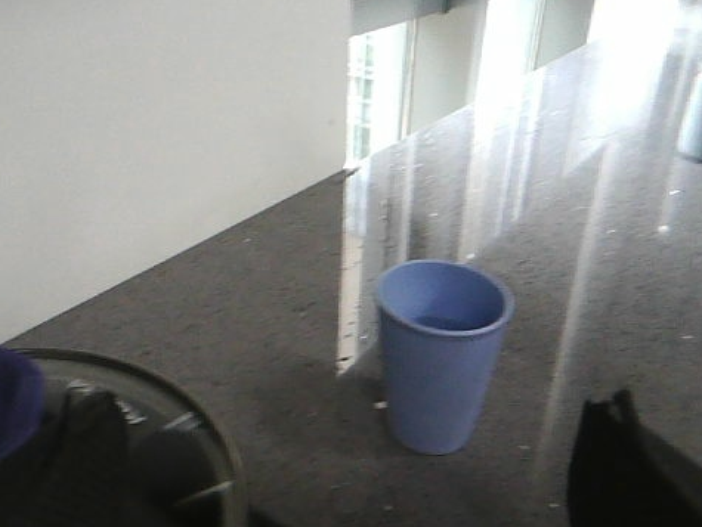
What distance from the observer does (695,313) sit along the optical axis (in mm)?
625

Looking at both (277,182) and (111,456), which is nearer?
(111,456)

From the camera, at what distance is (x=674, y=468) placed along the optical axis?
93 mm

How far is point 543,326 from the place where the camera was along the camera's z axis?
59.6cm

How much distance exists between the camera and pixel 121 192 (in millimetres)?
573

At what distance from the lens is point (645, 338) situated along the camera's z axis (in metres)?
0.589

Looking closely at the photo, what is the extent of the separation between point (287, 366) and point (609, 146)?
1.978 ft

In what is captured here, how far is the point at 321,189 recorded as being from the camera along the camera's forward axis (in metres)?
0.782

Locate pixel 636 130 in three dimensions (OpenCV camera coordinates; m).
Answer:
(0.394, -0.184, 1.003)

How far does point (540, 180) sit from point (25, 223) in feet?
1.831

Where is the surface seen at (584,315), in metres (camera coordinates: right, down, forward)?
(0.196, 0.043, 0.614)

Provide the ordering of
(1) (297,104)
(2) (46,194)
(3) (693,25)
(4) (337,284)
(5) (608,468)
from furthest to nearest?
(3) (693,25)
(1) (297,104)
(4) (337,284)
(2) (46,194)
(5) (608,468)

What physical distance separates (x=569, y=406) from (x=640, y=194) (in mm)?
397

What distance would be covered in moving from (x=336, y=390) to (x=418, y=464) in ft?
0.277

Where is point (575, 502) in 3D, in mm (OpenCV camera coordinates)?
(35, 37, 114)

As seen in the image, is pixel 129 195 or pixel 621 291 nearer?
pixel 129 195

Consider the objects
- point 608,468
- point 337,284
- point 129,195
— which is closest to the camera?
point 608,468

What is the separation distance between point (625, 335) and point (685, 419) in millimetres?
97

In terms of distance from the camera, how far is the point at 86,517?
3.88 inches

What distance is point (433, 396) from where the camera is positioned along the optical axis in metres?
0.442

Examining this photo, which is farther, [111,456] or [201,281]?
[201,281]

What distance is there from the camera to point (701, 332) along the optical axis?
0.601 metres

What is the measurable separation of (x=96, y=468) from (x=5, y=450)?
0.394 feet
